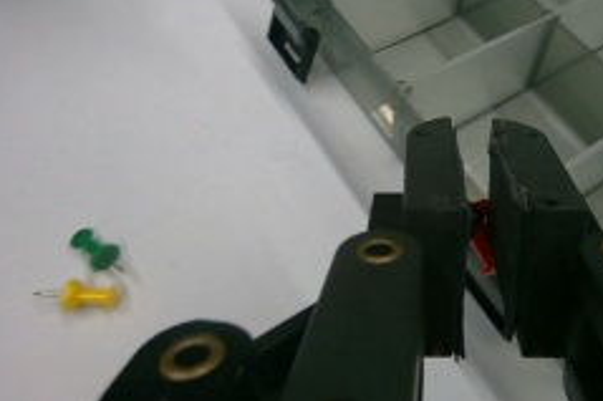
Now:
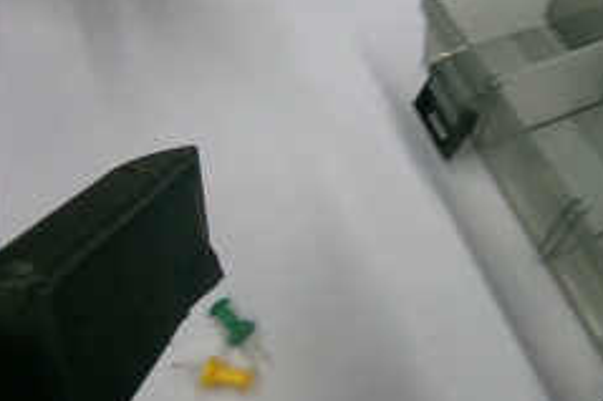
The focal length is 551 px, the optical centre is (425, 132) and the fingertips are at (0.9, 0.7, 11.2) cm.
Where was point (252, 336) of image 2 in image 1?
[118, 260]
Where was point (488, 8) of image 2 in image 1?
out of view
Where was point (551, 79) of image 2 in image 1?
out of view
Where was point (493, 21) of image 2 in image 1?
out of view
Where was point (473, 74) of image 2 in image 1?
out of view
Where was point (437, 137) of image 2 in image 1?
[292, 63]
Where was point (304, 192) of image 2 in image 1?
[165, 129]
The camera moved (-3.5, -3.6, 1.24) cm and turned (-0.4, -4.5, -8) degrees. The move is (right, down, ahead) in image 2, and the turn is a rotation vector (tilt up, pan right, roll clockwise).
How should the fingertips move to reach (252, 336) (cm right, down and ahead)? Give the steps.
Same point in image 1: (118, 260)
Lens distortion: small
Without the rotation = (118, 260) rotated by (0.4, 4.5, 8) degrees = (159, 212)
Disparity in y = 212 - 336 = -124 px
Pixels from centre = 212 - 132 = 80 px
Depth = (focal length * move down - pixels from centre * move ahead) / disparity = (551 * (-3.6) - 80 * 1.24) / (-124) = (-1983.6 - 99.2) / (-124) = -2082.8 / (-124) = 16.8 cm
Right of the camera = (x - centre x) * depth / focal length = (252 - 425) * 16.8 / 551 = -5.3 cm
Down from the camera = (y - centre y) * depth / focal length = (336 - 132) * 16.8 / 551 = 6.2 cm
Offset = (right, down, depth) - fingertips = (-5.3, 6.2, 16.8) - (0.9, 0.7, 11.2) = (-6.2, 5.5, 5.6) cm
Between the fingers? no
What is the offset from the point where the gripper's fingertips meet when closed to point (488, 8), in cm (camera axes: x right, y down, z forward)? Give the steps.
Same point in image 1: out of view, so can't triangulate
Depth: about 21.7 cm
Right of the camera = (x - centre x) * depth / focal length = (488 - 425) * 21.7 / 551 = 2.5 cm
Down from the camera = (y - centre y) * depth / focal length = (8 - 132) * 21.7 / 551 = -4.9 cm
Offset = (right, down, depth) - fingertips = (2.5, -4.9, 21.7) - (0.9, 0.7, 11.2) = (1.6, -5.6, 10.5) cm
Between the fingers? no
